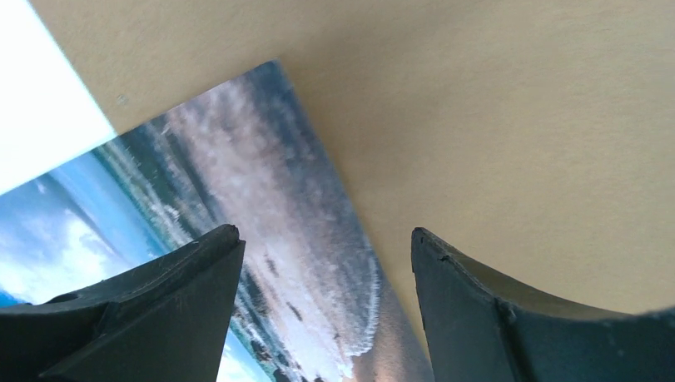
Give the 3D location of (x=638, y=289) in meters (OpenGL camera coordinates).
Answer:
(0.186, -0.061, -0.220)

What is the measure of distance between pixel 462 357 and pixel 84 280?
0.729ft

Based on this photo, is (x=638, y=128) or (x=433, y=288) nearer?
(x=433, y=288)

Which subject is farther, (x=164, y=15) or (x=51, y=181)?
(x=51, y=181)

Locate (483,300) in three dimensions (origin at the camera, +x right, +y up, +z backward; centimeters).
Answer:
(3.1, -2.3, -7.5)

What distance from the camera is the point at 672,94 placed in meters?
0.17

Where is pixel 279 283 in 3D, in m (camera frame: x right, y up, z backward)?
(-0.034, -0.054, -0.210)

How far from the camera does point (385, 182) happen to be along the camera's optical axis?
18.7 centimetres

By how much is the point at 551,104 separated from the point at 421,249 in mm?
103

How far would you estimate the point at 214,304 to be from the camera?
117 millimetres

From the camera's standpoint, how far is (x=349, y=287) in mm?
212

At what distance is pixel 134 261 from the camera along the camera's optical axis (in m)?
0.21

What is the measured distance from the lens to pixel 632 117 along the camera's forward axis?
0.566 feet

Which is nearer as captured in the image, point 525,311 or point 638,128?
point 525,311

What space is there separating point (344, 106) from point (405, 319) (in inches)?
5.47

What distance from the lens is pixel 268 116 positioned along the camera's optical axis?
0.549 feet

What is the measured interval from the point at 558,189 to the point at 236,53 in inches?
6.89

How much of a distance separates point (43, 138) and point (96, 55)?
5.4 cm

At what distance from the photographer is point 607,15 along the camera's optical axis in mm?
153

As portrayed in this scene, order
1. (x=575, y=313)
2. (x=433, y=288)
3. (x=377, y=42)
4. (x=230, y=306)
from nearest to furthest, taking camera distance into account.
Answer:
(x=575, y=313)
(x=433, y=288)
(x=230, y=306)
(x=377, y=42)

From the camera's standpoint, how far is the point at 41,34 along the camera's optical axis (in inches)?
6.12

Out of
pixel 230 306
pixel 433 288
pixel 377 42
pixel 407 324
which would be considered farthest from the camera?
pixel 407 324

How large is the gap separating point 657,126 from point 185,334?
0.736ft
